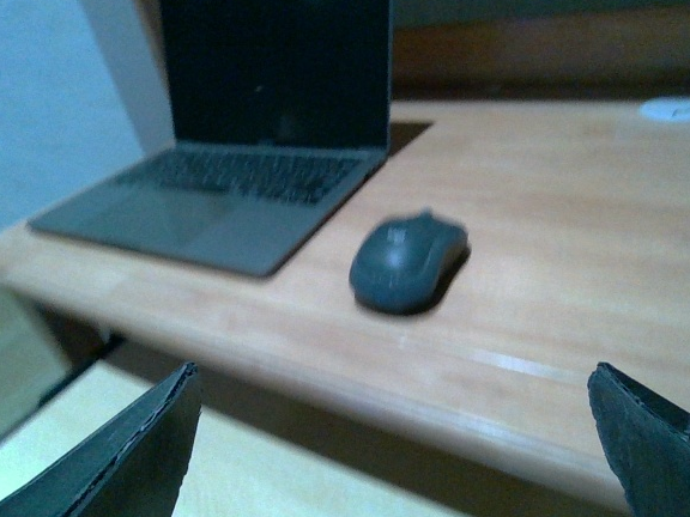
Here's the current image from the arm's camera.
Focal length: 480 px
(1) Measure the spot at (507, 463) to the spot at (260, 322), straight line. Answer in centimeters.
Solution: I'd say 16.8 cm.
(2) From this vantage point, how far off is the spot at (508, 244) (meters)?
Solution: It's 0.330 m away.
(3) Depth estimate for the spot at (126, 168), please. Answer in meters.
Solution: I'd say 0.571 m.
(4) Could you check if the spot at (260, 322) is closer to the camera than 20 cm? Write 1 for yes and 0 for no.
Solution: 0
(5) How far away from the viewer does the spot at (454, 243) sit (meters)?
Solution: The depth is 0.295 m.
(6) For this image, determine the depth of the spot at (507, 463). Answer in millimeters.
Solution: Close to 201 mm.
